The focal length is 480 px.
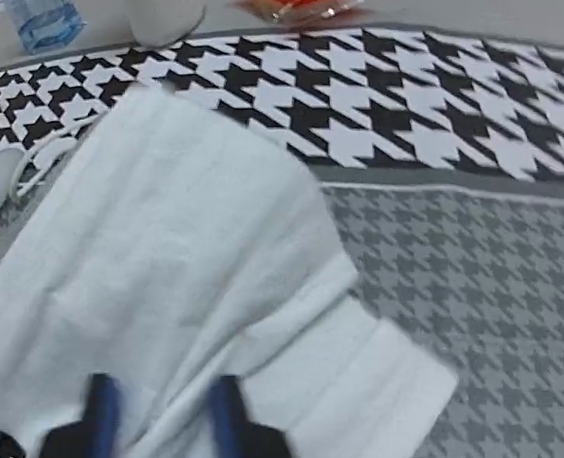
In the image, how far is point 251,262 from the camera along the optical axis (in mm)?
124

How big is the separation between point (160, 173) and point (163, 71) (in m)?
0.150

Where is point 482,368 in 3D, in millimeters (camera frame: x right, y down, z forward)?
(61, 38, 127)

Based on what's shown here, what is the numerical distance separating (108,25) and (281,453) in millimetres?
323

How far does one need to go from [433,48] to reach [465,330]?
0.167 meters

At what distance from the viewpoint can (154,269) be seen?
11.7 centimetres

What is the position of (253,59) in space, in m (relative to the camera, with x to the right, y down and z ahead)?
(-0.012, -0.091, 0.244)

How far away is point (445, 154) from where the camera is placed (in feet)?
0.604

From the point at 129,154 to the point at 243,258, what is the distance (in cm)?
4.3

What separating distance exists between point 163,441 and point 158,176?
71 millimetres

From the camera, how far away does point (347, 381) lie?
12.4 cm

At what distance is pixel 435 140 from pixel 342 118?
0.042 meters

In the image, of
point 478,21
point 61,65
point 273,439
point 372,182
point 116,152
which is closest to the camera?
point 273,439

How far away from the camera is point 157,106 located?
13.0 cm

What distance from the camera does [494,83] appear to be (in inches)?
8.53

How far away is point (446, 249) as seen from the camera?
0.506 feet

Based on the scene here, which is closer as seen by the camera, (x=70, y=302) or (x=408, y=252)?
(x=70, y=302)

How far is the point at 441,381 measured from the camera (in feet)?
0.409

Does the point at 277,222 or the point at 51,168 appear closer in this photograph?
the point at 277,222

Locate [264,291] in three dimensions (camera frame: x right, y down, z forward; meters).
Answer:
(-0.004, 0.017, 0.125)

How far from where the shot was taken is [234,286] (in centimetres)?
12.2

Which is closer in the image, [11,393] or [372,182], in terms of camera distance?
[11,393]

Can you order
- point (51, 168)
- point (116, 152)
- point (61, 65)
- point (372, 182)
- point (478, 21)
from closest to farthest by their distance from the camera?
point (116, 152), point (372, 182), point (51, 168), point (478, 21), point (61, 65)
